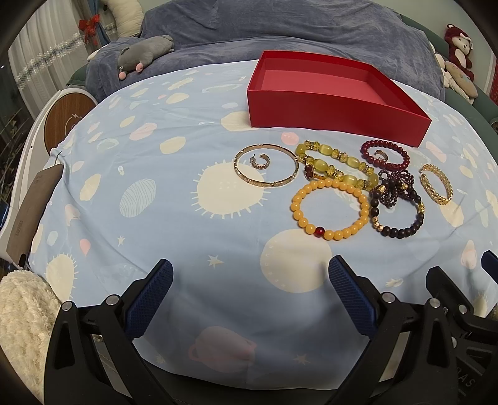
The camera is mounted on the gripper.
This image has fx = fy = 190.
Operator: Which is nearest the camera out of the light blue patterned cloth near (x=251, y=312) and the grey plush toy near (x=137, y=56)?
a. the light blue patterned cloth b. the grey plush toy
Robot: a.
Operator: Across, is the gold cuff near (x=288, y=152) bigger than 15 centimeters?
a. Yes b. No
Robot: b.
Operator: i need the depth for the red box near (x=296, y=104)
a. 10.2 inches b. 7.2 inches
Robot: b.
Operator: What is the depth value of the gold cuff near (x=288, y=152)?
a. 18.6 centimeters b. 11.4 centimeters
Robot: a.
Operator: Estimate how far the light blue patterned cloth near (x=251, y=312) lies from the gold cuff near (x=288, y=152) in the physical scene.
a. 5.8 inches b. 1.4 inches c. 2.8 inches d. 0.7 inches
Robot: a.
